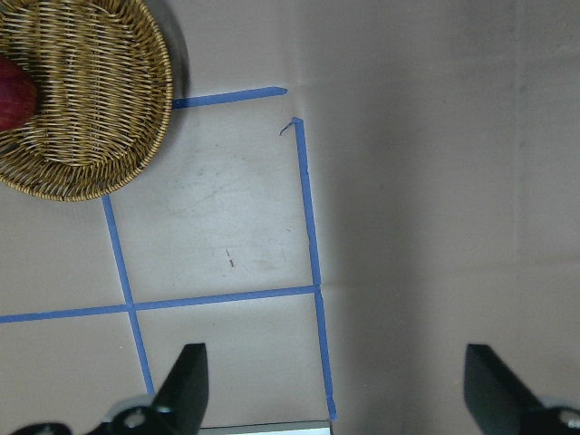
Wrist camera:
Q: Check whether the spot at (17, 335) lies at a greater depth than the spot at (24, 67). Reply YES or NO.
A: YES
Q: Find the depth of the spot at (87, 83). (in millimeters)
A: 456 mm
Q: Camera distance of the spot at (21, 274) (millimeters)?
A: 518 mm
Q: How far from the camera would you say the spot at (15, 239) is (millimeters)?
A: 507 mm
Q: Estimate the distance between the camera and the spot at (286, 231). (in millimeters)
A: 495 mm
Q: what is distance of the spot at (469, 109) to the camera
(in millimeters)
A: 455 mm
Q: How far are the spot at (21, 274) and the spot at (469, 109) from each other (millimeters)?
A: 565 mm
